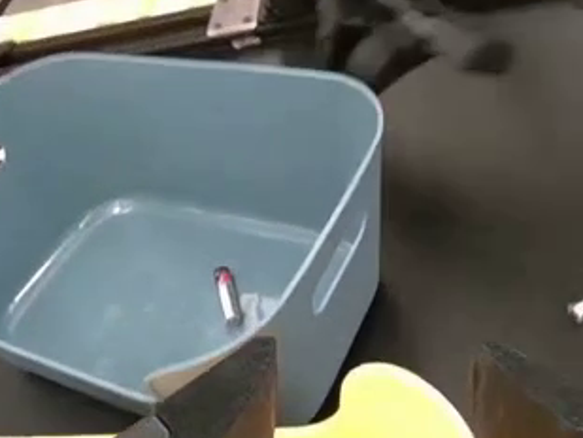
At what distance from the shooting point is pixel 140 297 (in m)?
0.42

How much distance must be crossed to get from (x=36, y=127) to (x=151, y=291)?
0.459 feet

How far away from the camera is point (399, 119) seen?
0.48 m

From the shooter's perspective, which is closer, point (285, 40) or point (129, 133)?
point (129, 133)

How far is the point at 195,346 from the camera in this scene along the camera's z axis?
37.5cm

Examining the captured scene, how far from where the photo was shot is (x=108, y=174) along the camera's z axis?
1.542ft

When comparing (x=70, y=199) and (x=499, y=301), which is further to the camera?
(x=70, y=199)

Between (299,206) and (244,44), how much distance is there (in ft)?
0.88

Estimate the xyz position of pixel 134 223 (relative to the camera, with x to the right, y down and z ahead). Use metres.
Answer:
(-0.118, 0.004, 0.470)

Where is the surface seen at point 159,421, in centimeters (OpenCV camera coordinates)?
(-1.6, 2.4, 7.3)

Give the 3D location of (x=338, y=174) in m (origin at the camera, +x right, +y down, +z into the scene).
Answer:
(0.028, -0.026, 0.366)

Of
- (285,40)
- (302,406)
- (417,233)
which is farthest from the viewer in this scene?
(285,40)

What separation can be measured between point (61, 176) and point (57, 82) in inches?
2.71

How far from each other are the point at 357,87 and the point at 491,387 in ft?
0.79

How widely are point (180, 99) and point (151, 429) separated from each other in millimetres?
344

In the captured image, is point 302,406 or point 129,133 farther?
point 129,133

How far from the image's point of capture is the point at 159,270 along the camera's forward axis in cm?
42.9

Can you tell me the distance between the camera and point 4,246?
16.77 inches

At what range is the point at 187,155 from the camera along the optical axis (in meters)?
0.43

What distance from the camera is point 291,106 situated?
1.159 ft

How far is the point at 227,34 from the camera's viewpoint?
1.996 feet

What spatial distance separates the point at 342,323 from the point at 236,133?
147 millimetres

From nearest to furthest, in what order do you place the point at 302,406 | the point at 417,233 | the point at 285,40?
the point at 302,406 < the point at 417,233 < the point at 285,40
